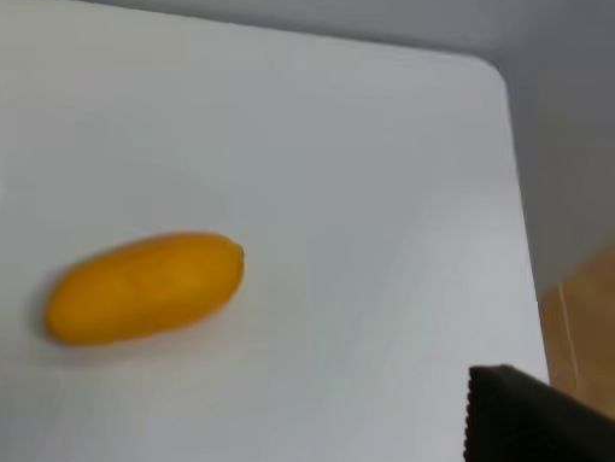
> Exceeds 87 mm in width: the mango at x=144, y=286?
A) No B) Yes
A) No
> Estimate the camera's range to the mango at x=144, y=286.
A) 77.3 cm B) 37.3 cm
B) 37.3 cm
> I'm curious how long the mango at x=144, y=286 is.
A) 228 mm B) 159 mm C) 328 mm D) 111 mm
D) 111 mm
